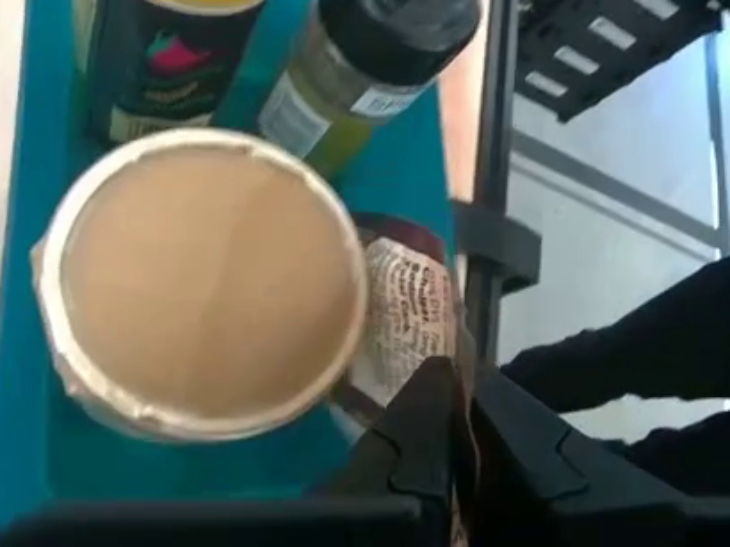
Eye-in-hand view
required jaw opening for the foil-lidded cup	5.7 centimeters.
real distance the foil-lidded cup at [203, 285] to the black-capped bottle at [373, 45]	8.7 centimeters.
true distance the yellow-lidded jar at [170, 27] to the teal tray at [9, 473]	10.6 centimeters.
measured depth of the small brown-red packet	11.3 centimeters.
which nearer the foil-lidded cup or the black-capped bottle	The foil-lidded cup.
